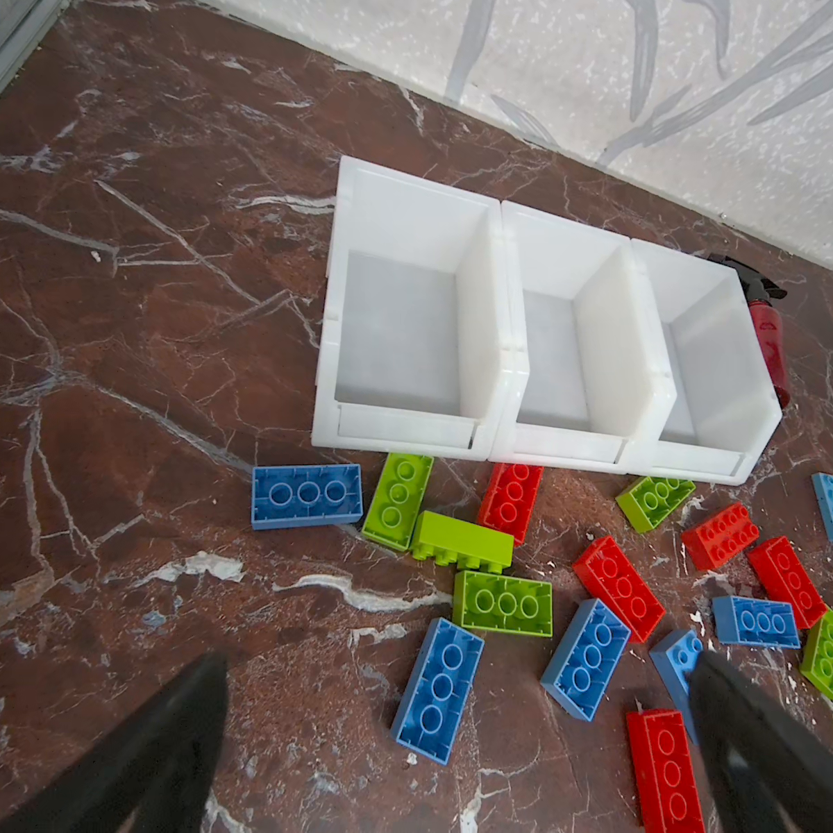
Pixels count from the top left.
Would a leftward swipe starting at the blue lego at (300, 495), as seen by the camera, head toward the blue brick at (434, 701)? No
Tap the red lego at (656, 730) on its right side, camera view. Does the red lego at (656, 730) end up closer or farther, relative to the blue brick at (434, 701)? Closer
With pixel rows counted downward from the top edge, which has the larger row number, the red lego at (656, 730) or the blue lego at (300, 495)? The red lego
Reading the image from its top edge downward, does the blue brick at (434, 701) come after the blue lego at (300, 495)? Yes
In a left-right mirrored copy of the photo, which side of the red lego at (656, 730) is the blue lego at (300, 495) on, right or left? Right
